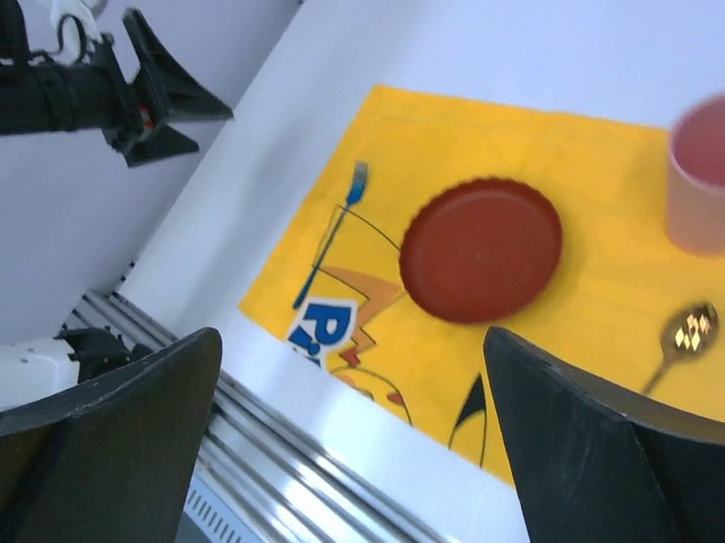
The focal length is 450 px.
* **Euclidean distance the plate seen at (480, 249) to the spot at (48, 445):** 45.7 centimeters
* **depth of the plate seen at (480, 249):** 48.4 centimeters
* **the spot at (526, 277) camera range:** 45.0 centimeters
* **the spot at (572, 522) distance to camera:** 9.1 centimeters
* **the spot at (48, 445) depth from viewpoint:** 6.7 centimeters
